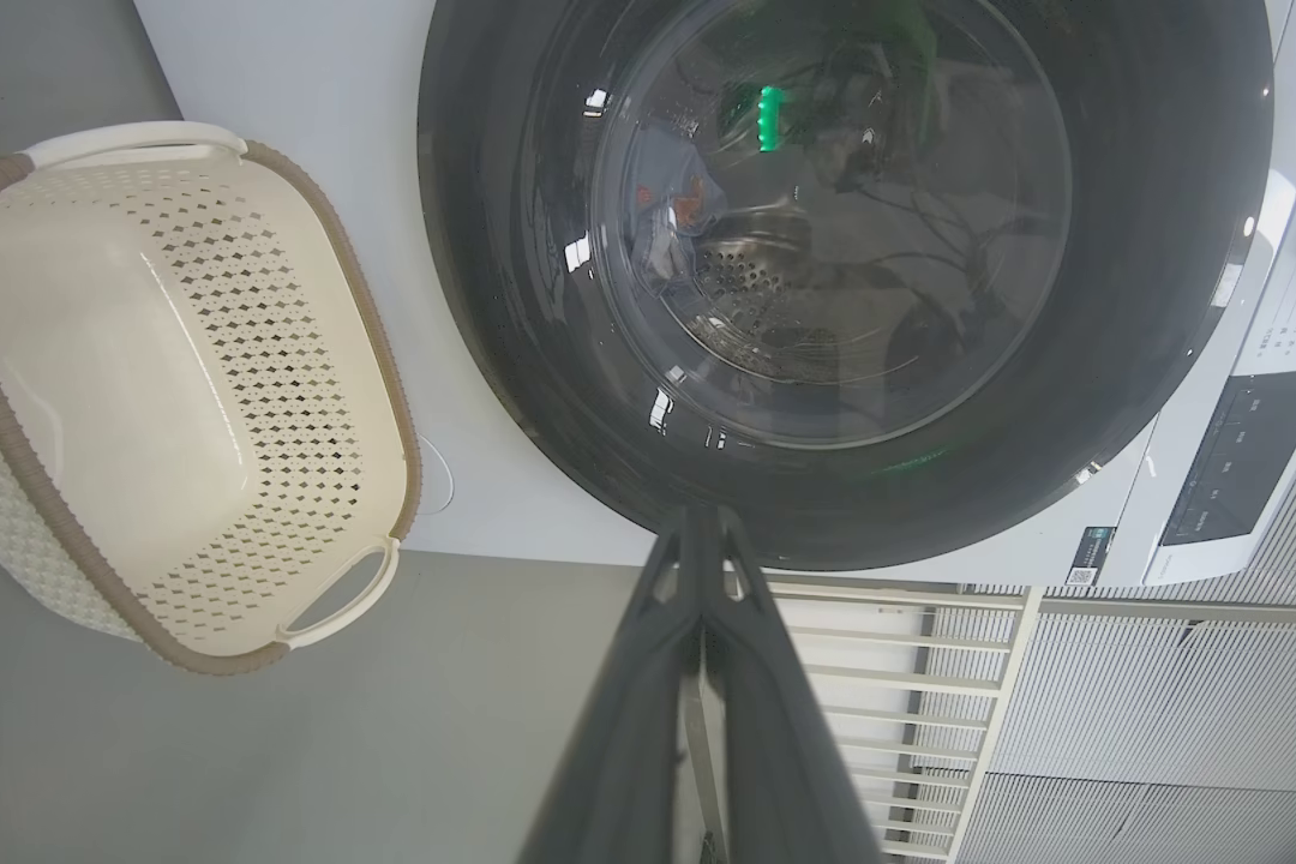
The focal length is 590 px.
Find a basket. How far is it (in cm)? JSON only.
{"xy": [186, 457], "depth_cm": 41.0}
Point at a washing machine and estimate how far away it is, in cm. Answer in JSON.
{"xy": [906, 274], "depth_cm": 37.6}
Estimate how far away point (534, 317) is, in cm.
36.9
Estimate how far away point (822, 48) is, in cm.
32.8
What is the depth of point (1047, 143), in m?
0.31
